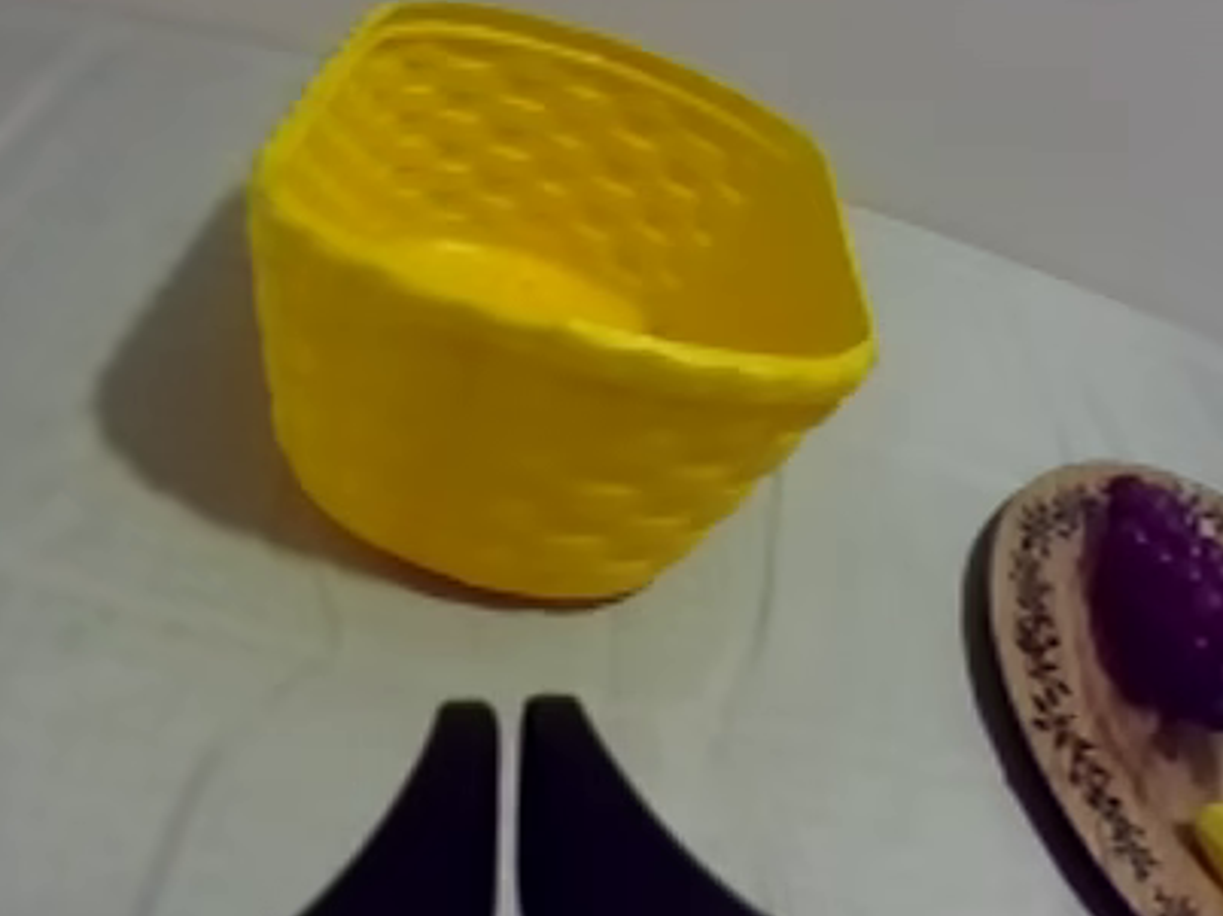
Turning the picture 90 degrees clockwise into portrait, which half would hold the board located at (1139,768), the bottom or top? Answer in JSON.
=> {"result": "bottom"}
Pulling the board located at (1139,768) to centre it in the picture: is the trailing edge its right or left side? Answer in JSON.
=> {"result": "right"}
